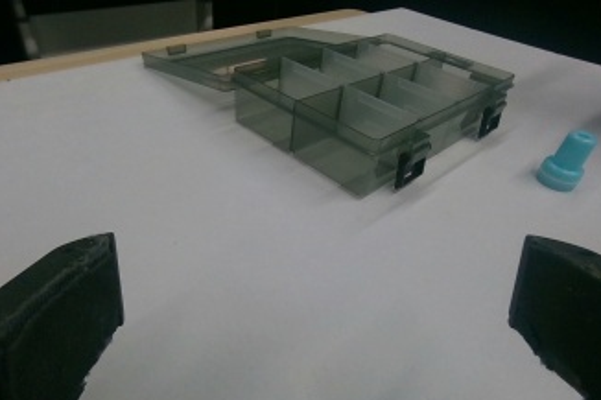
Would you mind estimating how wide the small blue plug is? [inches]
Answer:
The small blue plug has a width of 0.9 inches.
